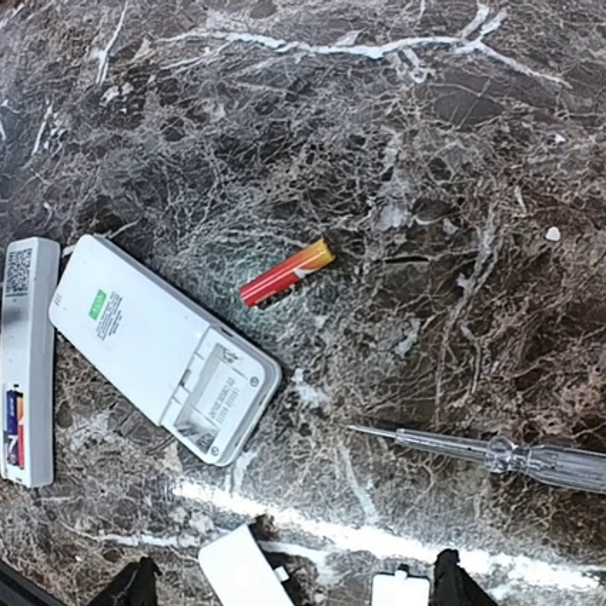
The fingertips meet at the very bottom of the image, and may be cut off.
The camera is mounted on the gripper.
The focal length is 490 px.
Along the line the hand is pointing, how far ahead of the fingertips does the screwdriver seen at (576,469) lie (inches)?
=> approx. 2.1 inches
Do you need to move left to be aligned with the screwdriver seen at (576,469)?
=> no
